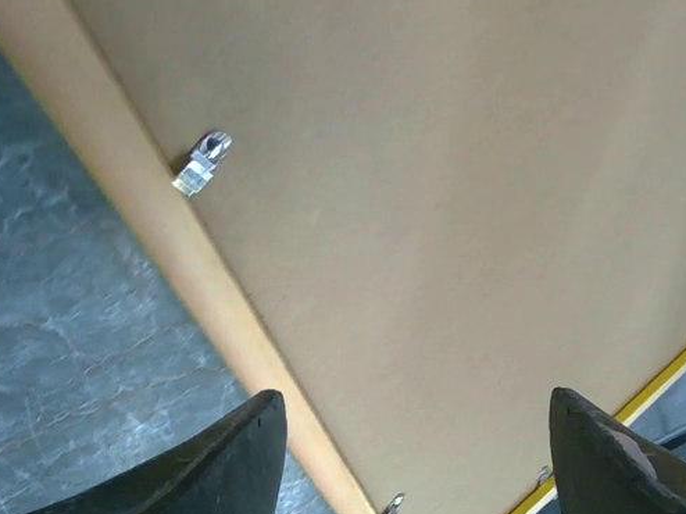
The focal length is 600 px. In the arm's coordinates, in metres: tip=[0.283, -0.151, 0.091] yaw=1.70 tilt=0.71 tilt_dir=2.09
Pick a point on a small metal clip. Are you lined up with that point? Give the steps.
Small metal clip: pixel (211, 149)
Spot straight below the gripper: (273, 274)
Error right in the image ≈ -0.012 m
Error up in the image ≈ 0.046 m
Image right, in the arm's axes = (cos(yaw), sin(yaw)) = (cos(1.70), sin(1.70)) = (-0.129, 0.992)
Image up, in the arm's axes = (-sin(yaw), cos(yaw)) = (-0.992, -0.129)
Move = error right * image right + error up * image up = -0.012 * (-0.129, 0.992) + 0.046 * (-0.992, -0.129) = (-0.044, -0.018) m
Goal = tip + move = (0.283, -0.151) + (-0.044, -0.018) = (0.239, -0.169) m
Distance to move = sqrt((-0.044)^2 + (-0.018)^2) = 0.048 m
Lined up (within 0.02 m)? 0.048 >= 0.02, so no
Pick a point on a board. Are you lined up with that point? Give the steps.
Board: pixel (456, 245)
Spot straight below the gripper: (273, 274)
Error right in the image ≈ 0.080 m
Error up in the image ≈ -0.018 m (measured parallel to the ground, though from here the point appears above the landing spot)
Image right, in the arm's axes = (cos(yaw), sin(yaw)) = (cos(1.70), sin(1.70)) = (-0.129, 0.992)
Image up, in the arm's axes = (-sin(yaw), cos(yaw)) = (-0.992, -0.129)
Move = error right * image right + error up * image up = 0.080 * (-0.129, 0.992) + (-0.018) * (-0.992, -0.129) = (0.008, 0.082) m
Goal = tip + move = (0.283, -0.151) + (0.008, 0.082) = (0.291, -0.069) m
Distance to move = sqrt(0.008^2 + 0.082^2) = 0.082 m
Lined up (within 0.02 m)? 0.082 >= 0.02, so no
